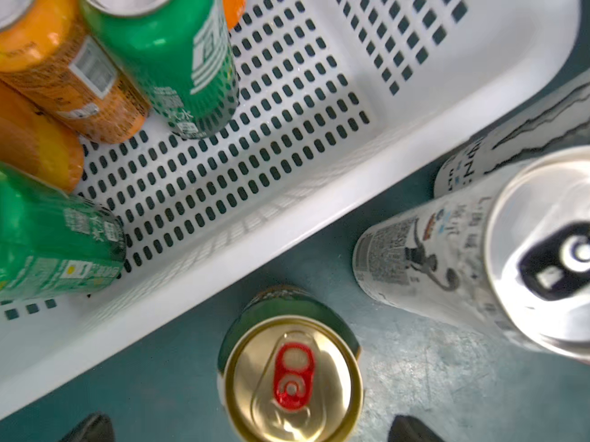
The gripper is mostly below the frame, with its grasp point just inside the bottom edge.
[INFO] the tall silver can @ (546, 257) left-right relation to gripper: right
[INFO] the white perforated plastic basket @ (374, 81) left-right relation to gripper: right
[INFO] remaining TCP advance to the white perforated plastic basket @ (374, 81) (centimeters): 18.6
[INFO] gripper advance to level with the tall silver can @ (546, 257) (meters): 0.013
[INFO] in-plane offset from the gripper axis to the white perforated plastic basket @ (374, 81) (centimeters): right by 8.8 and up by 9.7
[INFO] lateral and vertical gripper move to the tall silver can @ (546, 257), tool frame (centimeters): right by 8.2 and up by 5.1
